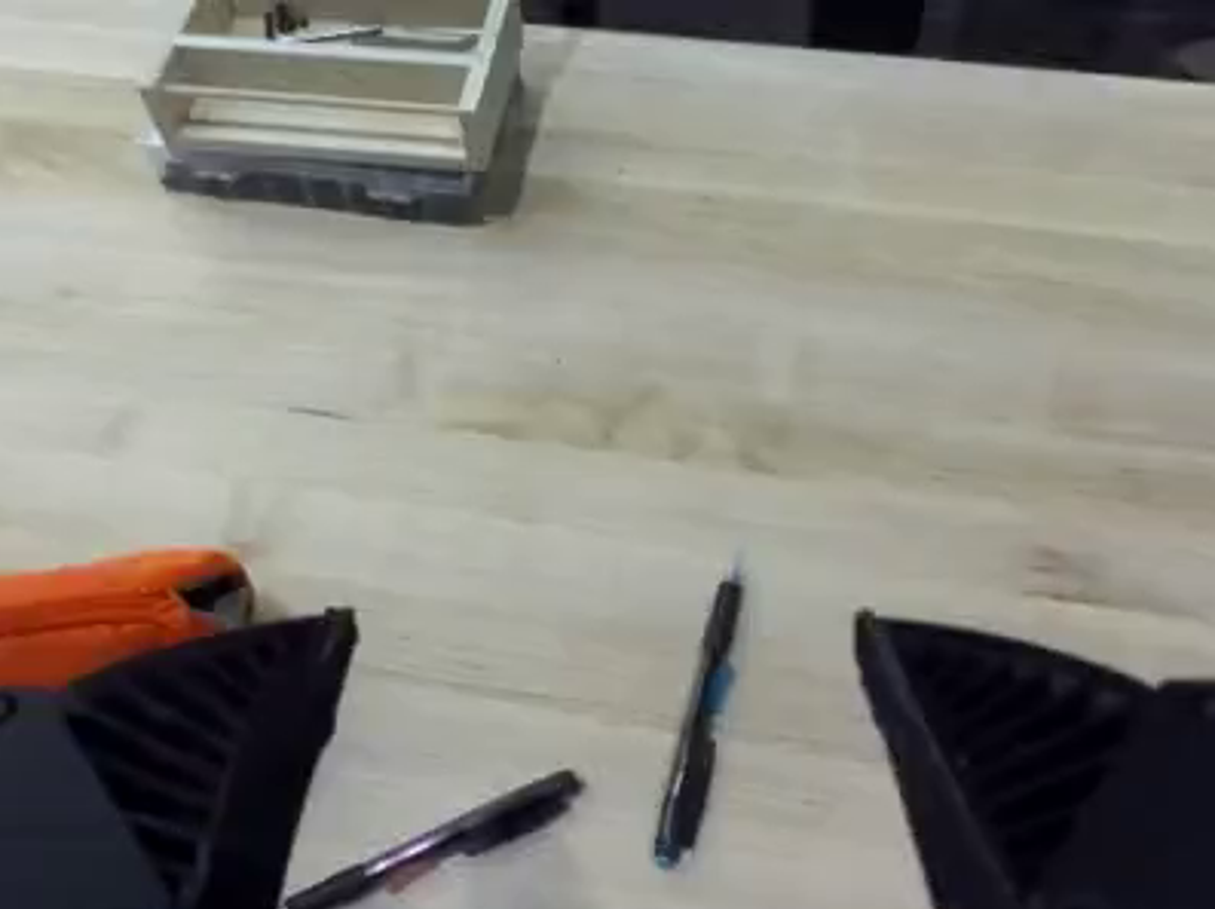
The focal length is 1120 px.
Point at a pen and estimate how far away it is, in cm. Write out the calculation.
Position in the image: (693, 763)
Edges: (667, 868), (740, 571)
Size in pixels = √((740 - 667)² + (868 - 571)²) = 306 px
Actual size ≈ 14.0 cm
Depth = focal length × actual size / size in pixels = 1120 × 14.0 / 306 = 51.2 cm
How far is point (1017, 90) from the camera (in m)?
0.668
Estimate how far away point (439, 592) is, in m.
0.522
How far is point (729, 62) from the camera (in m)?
0.694
